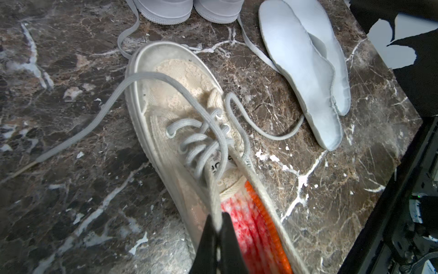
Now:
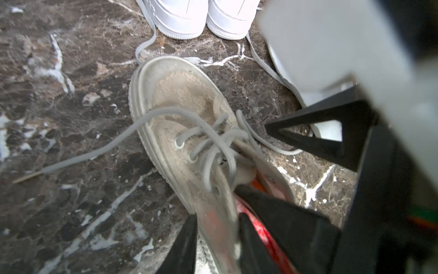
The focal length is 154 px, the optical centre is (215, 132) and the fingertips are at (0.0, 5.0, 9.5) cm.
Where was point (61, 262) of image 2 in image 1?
[56, 260]
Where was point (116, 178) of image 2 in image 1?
[106, 175]
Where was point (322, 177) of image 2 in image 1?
[314, 163]
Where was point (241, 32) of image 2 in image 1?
[232, 14]
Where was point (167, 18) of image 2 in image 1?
[150, 1]
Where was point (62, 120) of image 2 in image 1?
[43, 118]
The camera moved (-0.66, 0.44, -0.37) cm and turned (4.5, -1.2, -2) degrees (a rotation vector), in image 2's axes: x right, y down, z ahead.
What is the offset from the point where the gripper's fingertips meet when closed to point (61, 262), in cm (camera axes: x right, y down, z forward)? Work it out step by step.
Match in image 1: (56, 260)
Lens distortion: small
Corrected for the turn = (56, 260) rotated by (-4.5, 1.2, 2) degrees = (47, 273)
Parallax in x = 47 − 61 = -14 px
Pixels from centre = 47 − 215 = -168 px
Depth = (focal length × move right − pixels from centre × move ahead) ÷ parallax = (154 × (-0.66) − (-168) × (-0.37)) ÷ (-14) = (-101.64 − 62.16) ÷ (-14) = -163.8 ÷ (-14) = 11.7 cm
Right of the camera ≈ -11.7 cm
Down from the camera ≈ 9.3 cm
From the fingertips = (right, down, depth) − fingertips = (-11.7, 9.3, 11.7) − (0.0, 5.0, 9.5) = (-11.7, 4.3, 2.2) cm
Between the fingers? no
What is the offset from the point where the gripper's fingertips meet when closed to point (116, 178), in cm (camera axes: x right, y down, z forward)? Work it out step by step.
Match in image 1: (106, 175)
Lens distortion: small
Corrected for the turn = (106, 175) rotated by (-4.5, 1.2, 2) degrees = (107, 184)
Parallax in x = 107 − 116 = -9 px, too small to triangulate
Depth by eye ≈ 14.9 cm
Right of the camera ≈ -9.5 cm
Down from the camera ≈ 4.2 cm
From the fingertips = (right, down, depth) − fingertips = (-9.5, 4.2, 14.9) − (0.0, 5.0, 9.5) = (-9.5, -0.8, 5.4) cm
Between the fingers? no
